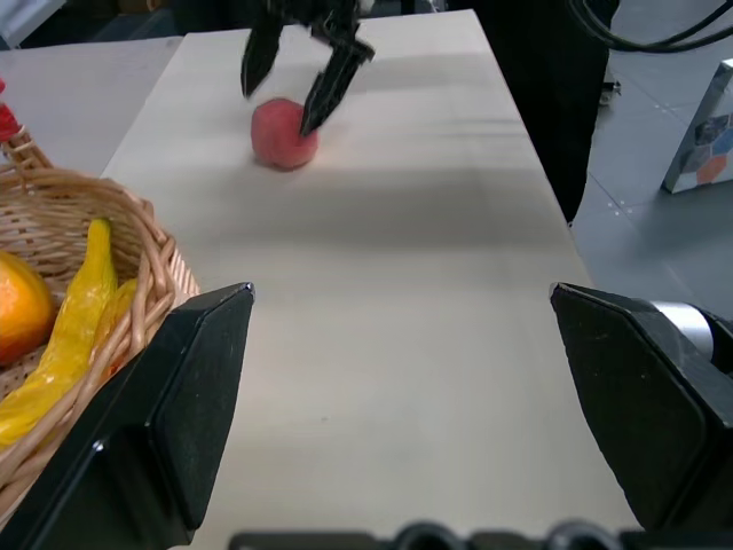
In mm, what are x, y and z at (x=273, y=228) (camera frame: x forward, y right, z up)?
(353, -72, 37)

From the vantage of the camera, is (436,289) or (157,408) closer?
(157,408)

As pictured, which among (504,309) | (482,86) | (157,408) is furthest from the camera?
(482,86)

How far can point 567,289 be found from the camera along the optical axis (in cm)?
9.5

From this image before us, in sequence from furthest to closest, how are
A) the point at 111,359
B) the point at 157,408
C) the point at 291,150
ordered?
the point at 291,150 → the point at 111,359 → the point at 157,408

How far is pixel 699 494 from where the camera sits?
0.060 m

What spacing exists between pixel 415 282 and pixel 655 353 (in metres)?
0.237

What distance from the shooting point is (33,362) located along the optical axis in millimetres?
272

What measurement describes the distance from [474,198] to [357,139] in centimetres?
13.3

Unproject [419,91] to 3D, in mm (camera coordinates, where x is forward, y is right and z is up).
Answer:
(474, 56, 194)

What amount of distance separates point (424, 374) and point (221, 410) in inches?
7.47

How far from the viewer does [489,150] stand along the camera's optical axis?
396mm

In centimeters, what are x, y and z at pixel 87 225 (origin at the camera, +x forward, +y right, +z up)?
(26.9, -16.7, 3.0)

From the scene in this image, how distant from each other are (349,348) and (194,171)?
247 mm

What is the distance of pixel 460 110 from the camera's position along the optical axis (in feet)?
1.451

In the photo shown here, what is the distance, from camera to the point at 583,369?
0.291ft

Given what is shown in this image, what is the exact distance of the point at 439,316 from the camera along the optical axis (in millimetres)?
285

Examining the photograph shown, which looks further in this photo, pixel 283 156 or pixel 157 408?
pixel 283 156

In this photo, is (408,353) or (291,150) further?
(291,150)

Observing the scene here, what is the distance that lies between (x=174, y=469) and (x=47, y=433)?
121 mm

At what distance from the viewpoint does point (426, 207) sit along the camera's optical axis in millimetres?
353

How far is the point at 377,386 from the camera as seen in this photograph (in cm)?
25.6

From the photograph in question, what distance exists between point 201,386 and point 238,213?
0.314 m
